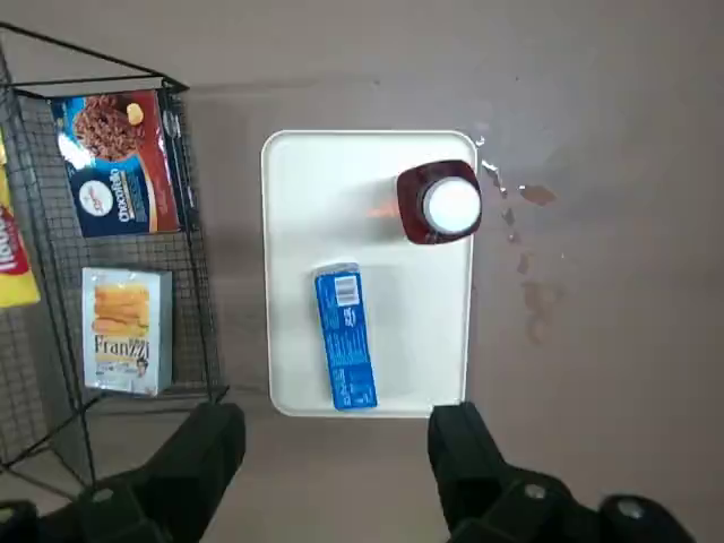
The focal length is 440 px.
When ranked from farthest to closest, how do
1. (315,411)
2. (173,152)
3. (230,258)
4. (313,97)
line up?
(315,411)
(230,258)
(313,97)
(173,152)

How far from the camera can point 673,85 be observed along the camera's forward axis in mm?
526

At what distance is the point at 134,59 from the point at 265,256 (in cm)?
28.5

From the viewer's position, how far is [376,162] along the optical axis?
0.55 m

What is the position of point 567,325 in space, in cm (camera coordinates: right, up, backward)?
(27.1, -6.6, -58.5)

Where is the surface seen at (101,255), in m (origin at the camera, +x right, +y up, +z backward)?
(-0.347, 0.028, -0.571)

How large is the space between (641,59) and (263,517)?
79.6cm

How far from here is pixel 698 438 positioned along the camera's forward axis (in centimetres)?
61.4

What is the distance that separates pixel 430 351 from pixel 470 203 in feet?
1.05

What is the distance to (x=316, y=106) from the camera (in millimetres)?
536

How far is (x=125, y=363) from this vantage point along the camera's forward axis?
549mm

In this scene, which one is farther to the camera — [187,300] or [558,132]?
[187,300]

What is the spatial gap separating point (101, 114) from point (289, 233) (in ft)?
0.80

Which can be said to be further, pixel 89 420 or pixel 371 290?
pixel 89 420

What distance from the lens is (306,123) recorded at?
54.0cm

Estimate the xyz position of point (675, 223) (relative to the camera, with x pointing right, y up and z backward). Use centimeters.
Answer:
(39.9, 6.8, -55.7)

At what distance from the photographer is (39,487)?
64.0 centimetres

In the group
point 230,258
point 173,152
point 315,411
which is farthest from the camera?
point 315,411

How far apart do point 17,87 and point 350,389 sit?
0.55m

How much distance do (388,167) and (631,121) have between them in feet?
1.00

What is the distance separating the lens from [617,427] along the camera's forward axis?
0.61 metres

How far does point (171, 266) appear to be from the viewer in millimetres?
574

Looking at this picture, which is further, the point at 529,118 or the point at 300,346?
the point at 300,346
